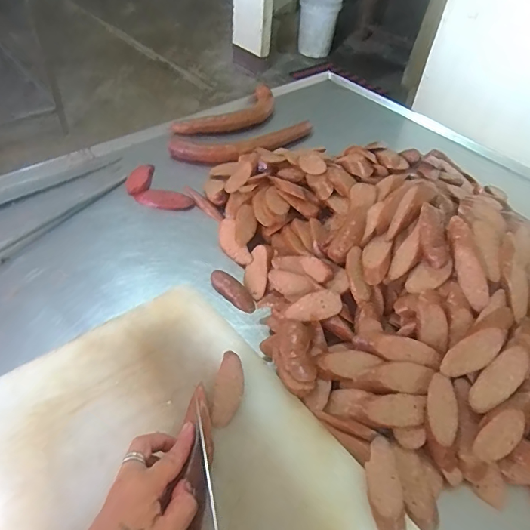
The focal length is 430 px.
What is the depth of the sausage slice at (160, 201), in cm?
72.7
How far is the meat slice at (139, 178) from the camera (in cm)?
75.8
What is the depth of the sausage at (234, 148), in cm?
84.8
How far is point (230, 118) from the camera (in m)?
0.914
